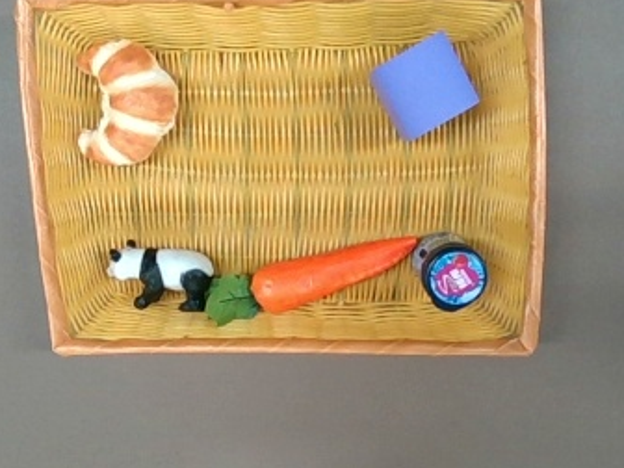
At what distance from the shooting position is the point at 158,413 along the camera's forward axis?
0.651 metres

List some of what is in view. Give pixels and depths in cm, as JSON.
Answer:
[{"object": "tray", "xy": [286, 13], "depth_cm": 56.2}]

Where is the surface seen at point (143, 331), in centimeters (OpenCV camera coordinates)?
(-14.1, 8.2, 59.6)

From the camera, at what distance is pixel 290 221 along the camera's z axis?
624mm

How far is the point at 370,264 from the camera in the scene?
0.604 meters

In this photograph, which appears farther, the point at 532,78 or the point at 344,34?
the point at 344,34

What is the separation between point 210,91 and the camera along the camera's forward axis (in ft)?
2.011

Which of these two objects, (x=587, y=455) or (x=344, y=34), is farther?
(x=587, y=455)

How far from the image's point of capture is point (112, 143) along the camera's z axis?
0.579m

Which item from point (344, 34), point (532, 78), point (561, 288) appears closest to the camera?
point (532, 78)

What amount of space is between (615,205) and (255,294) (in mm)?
317

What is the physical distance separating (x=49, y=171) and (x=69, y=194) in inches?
1.07

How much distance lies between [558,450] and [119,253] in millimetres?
430

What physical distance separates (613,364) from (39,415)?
20.65 inches

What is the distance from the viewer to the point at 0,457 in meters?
0.658

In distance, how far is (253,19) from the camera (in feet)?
1.870

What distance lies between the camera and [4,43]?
24.15 inches

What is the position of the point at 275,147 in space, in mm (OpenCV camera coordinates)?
(-31, -73, 618)
